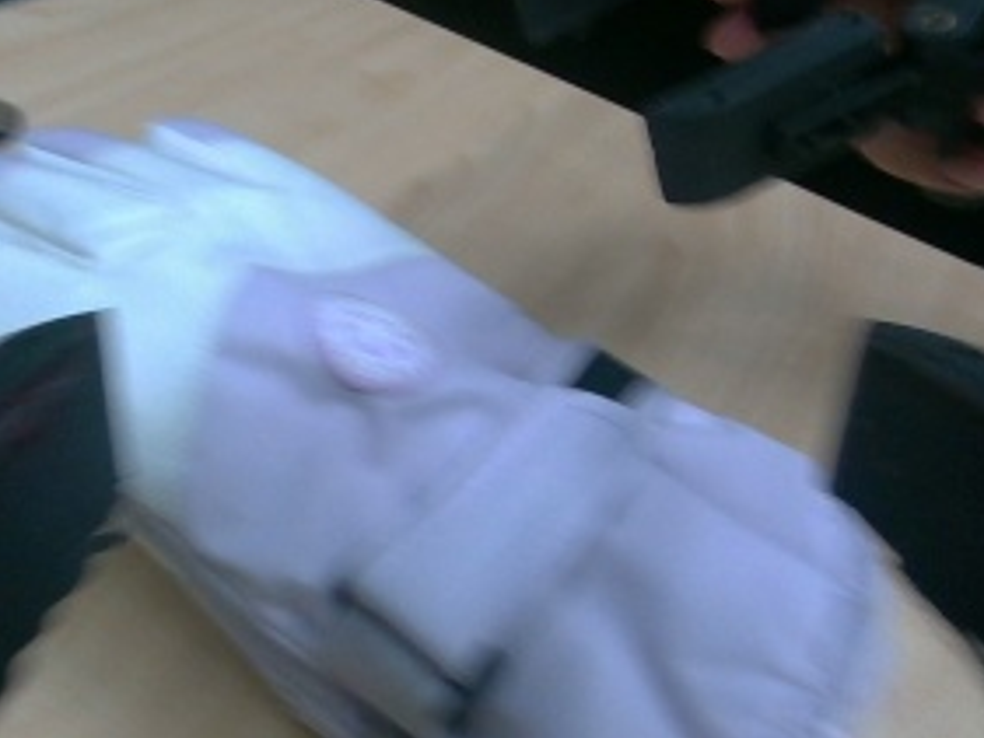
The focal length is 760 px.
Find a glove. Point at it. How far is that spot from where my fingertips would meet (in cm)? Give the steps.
Where the fingertips would meet: pixel (467, 372), depth ≈ 11.4 cm
Glove: pixel (502, 554), depth ≈ 13.8 cm
Forward = object depth − fingertip depth = 13.8 − 11.4 = 2.4 cm
Right of the fingertips ≈ 0.8 cm
Down from the fingertips ≈ 3.5 cm
Distance = √(forward² + right² + down²) = √(2.4² + 0.8² + 3.5²) = 4.3 cm
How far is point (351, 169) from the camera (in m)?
0.34
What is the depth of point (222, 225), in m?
0.19
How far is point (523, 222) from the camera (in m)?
0.33
